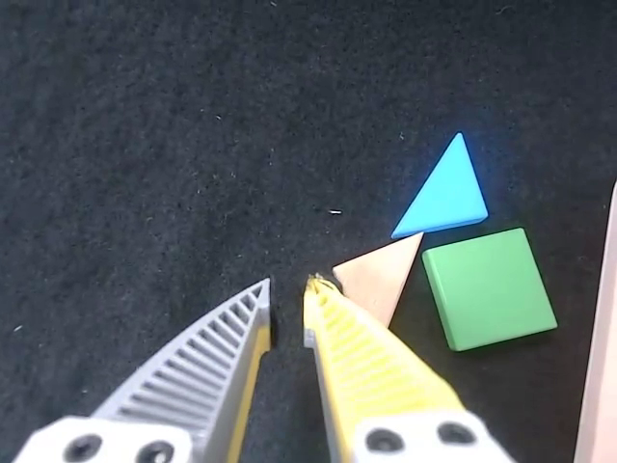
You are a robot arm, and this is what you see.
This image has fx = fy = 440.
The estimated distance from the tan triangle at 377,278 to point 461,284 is 2.7 centimetres.
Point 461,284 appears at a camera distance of 14.5 centimetres.
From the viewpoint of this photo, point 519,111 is 16.8 centimetres away.
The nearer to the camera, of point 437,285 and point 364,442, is point 364,442.
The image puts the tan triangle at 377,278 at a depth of 14.7 centimetres.
